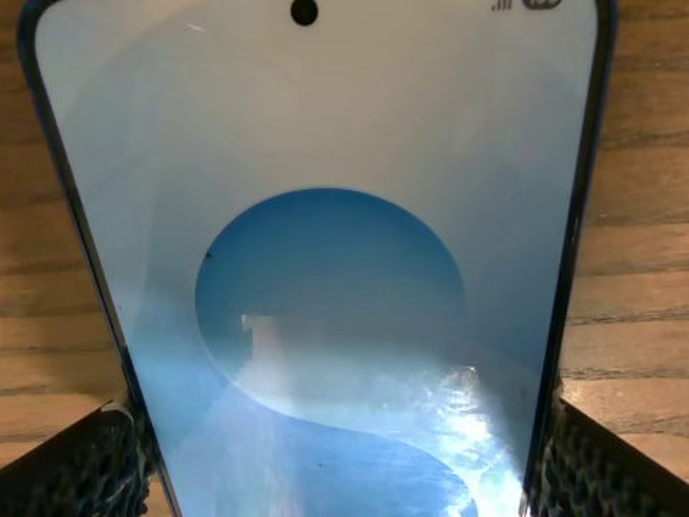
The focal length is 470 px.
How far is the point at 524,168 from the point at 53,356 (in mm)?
91

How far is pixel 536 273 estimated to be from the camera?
0.244ft

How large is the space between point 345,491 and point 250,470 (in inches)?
0.77

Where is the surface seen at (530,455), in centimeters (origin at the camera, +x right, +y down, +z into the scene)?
(3.7, 3.9, 9.1)

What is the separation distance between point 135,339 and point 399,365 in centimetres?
4.6

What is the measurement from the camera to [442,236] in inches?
2.80

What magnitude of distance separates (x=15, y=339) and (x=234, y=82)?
0.219 feet

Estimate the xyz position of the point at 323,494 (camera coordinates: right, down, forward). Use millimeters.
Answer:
(-4, 48, 94)

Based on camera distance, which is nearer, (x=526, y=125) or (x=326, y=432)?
(x=526, y=125)

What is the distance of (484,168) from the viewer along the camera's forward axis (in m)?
0.067

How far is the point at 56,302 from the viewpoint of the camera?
0.276ft

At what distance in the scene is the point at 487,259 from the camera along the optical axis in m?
0.073

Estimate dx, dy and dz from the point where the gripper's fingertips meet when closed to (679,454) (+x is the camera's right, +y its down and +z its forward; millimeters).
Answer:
(72, 8, 3)

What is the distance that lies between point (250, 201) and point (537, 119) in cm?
4.2

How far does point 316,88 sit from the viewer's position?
62 millimetres

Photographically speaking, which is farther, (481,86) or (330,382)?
(330,382)

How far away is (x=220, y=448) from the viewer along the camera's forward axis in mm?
90

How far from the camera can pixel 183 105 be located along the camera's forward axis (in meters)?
0.064

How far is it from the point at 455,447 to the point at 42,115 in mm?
90

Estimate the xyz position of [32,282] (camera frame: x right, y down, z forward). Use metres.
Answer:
(-0.055, 0.004, 0.082)

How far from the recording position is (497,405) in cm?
8.5

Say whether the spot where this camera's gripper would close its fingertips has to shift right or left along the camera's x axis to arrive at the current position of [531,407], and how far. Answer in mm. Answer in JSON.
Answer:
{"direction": "right", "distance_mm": 35}

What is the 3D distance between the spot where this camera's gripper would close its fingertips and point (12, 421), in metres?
0.070

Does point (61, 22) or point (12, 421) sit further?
point (12, 421)
